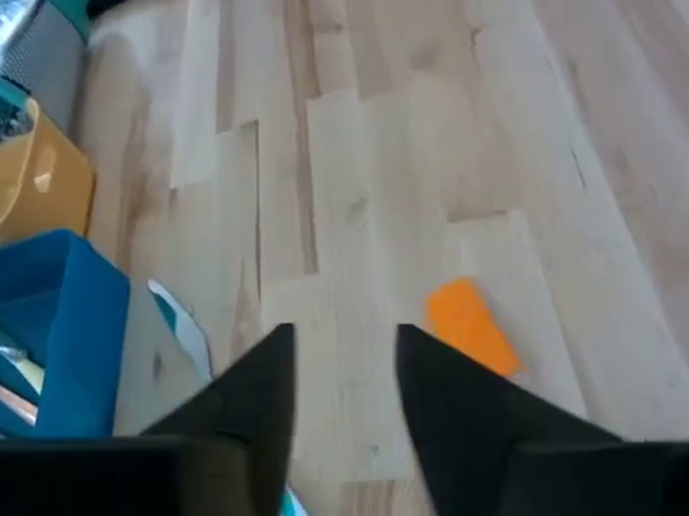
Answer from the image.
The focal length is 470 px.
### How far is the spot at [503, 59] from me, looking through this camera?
Around 13.1in.

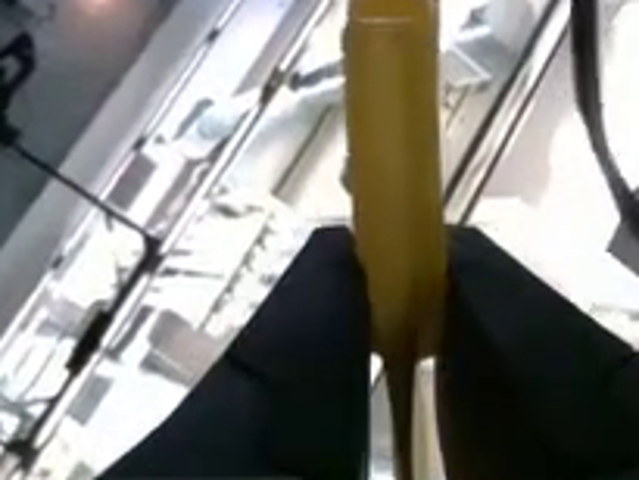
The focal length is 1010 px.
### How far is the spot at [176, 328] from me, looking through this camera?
Around 149.5in.

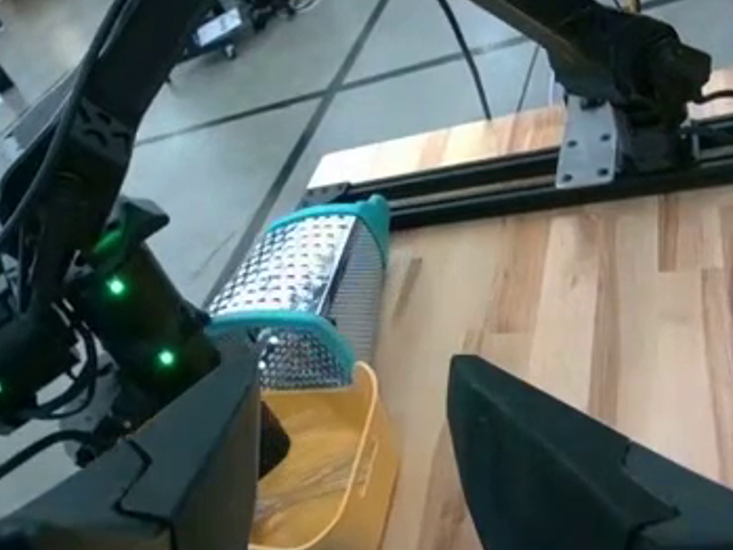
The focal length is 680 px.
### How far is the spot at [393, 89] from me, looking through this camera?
Around 114.0in.

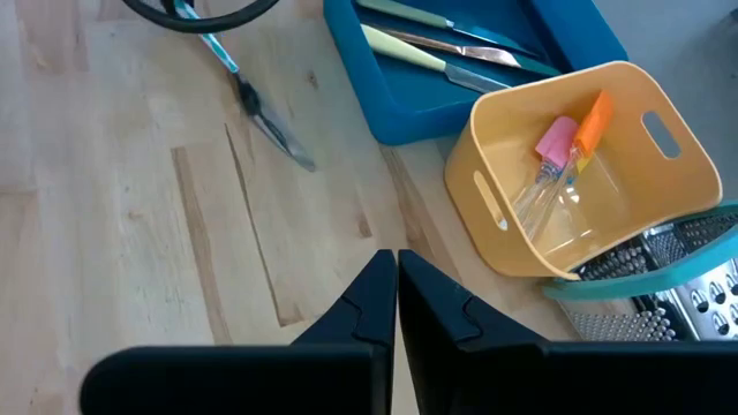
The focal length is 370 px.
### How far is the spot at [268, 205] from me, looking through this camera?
Around 11.4in.

